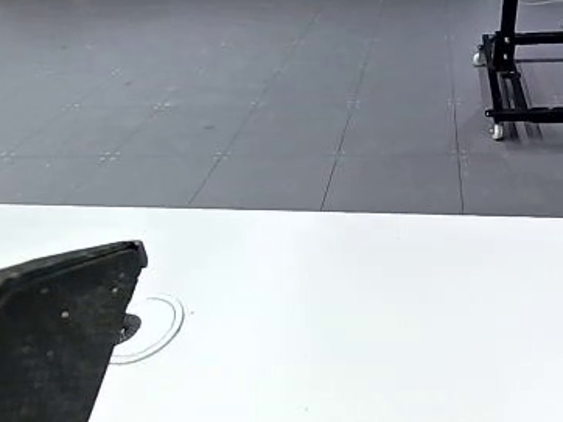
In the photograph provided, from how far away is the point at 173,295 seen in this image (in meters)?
0.360

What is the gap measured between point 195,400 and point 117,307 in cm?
21.6

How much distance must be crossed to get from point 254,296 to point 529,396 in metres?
0.190

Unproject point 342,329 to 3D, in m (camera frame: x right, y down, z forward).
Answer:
(0.040, 0.077, 0.303)

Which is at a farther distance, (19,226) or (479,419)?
(19,226)

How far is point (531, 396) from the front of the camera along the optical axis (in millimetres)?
240

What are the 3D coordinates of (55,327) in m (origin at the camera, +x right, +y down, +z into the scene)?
(-0.033, 0.018, 0.077)

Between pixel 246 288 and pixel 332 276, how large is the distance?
6.3 centimetres

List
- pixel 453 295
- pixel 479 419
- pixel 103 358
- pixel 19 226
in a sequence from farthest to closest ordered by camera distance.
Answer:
pixel 19 226 > pixel 453 295 > pixel 479 419 > pixel 103 358

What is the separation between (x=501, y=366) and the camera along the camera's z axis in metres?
0.258

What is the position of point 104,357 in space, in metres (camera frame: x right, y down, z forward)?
(-0.030, 0.026, 0.088)

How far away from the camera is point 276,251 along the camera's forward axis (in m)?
0.376

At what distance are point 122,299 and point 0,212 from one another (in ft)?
1.509

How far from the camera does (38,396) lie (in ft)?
0.239

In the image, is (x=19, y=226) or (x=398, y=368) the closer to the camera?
(x=398, y=368)

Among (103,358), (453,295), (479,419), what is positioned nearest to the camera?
(103,358)

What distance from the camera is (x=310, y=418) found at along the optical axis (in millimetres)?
260

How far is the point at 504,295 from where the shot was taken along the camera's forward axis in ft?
0.974

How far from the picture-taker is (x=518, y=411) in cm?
23.5

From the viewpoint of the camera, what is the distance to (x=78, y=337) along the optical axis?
0.082 m

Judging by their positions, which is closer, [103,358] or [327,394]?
[103,358]

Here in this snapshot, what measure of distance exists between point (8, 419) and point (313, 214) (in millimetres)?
344

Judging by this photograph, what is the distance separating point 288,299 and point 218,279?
61 mm
